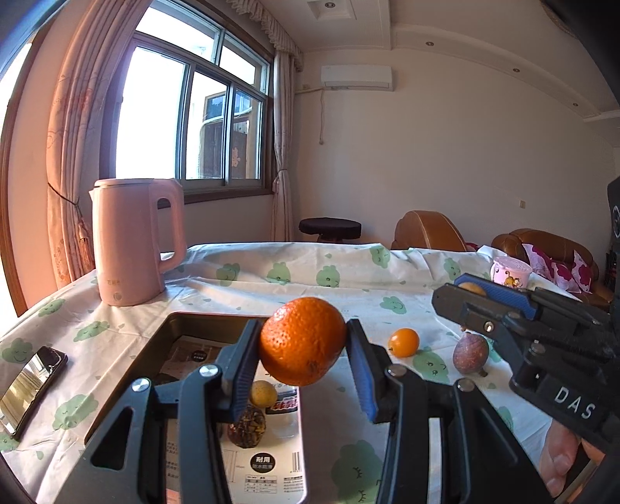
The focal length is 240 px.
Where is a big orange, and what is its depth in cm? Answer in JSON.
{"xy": [304, 336], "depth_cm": 9.4}
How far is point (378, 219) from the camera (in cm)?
245.2
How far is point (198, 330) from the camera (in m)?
0.257
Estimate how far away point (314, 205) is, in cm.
261.7
